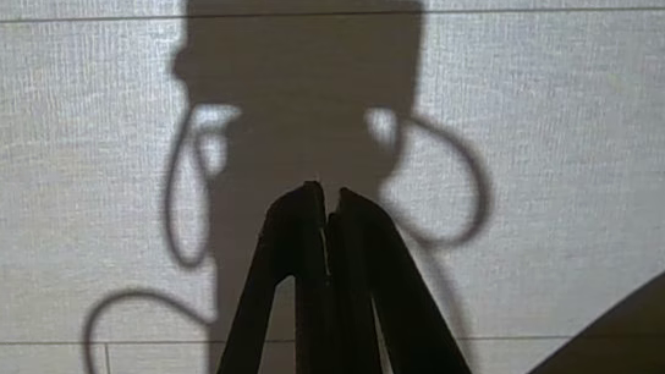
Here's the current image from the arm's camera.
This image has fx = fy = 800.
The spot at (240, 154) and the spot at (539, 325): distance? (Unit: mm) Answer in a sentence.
The direct distance between the spot at (240, 154) and the spot at (539, 325) works out to 213 mm.
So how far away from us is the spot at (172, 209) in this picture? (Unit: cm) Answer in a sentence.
The camera sees the spot at (172, 209) at a depth of 46.7 cm.
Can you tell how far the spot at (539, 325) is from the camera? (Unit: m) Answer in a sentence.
The spot at (539, 325) has a depth from the camera of 0.502 m.
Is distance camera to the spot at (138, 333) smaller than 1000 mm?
yes
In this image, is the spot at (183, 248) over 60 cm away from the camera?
no
